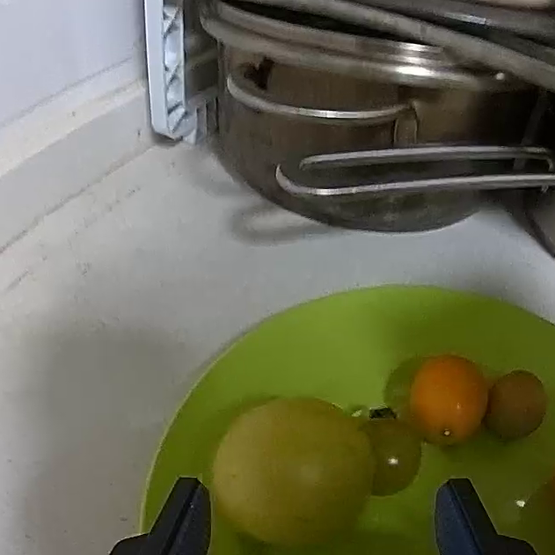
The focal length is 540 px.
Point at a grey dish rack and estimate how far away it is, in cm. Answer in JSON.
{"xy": [176, 18], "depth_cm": 26.0}
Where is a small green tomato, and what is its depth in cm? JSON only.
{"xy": [395, 454], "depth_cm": 18.6}
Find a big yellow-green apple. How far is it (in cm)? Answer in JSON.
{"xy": [290, 471], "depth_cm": 15.5}
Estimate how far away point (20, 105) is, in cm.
24.5
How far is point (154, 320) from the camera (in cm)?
24.7
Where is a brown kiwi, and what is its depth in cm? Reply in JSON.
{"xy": [514, 405], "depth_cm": 20.5}
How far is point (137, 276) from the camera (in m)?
0.264
